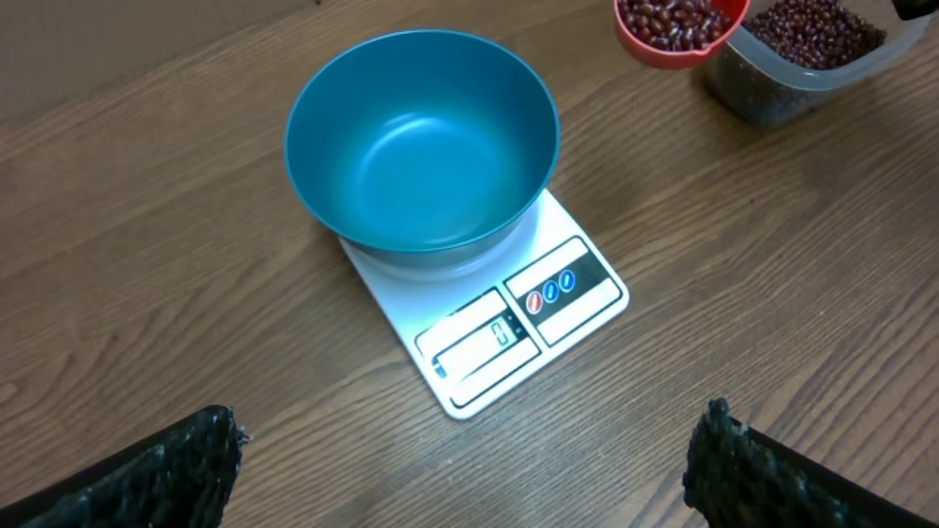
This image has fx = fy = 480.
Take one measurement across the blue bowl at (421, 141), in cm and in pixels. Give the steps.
Real size ≈ 16.7 cm
Edges: (285, 140), (559, 140)
Size in pixels = 559 - 285 = 274 px
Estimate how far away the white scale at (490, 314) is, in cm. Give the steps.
Real size ≈ 15.1 cm
Edges: (398, 334), (571, 219)
Size in pixels = sqrt((571 - 398)^2 + (334 - 219)^2) = 208 px
Depth = focal length * real size / size in pixels = 480 * 15.1 / 208 = 34.8 cm
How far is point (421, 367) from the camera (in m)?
0.32
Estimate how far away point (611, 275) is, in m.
0.34
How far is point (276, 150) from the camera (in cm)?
41.5
